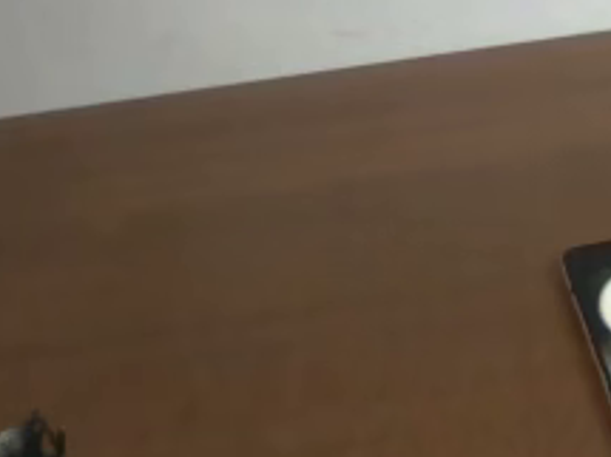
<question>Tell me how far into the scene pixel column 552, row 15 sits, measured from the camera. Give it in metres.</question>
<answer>0.587</answer>
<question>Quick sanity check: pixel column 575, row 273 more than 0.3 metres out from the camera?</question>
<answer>yes</answer>
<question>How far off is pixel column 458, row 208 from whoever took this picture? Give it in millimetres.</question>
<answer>453</answer>
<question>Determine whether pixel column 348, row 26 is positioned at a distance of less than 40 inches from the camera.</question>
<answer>yes</answer>
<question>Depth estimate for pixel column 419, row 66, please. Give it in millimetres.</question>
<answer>604</answer>
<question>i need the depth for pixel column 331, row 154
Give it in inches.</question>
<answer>20.9</answer>
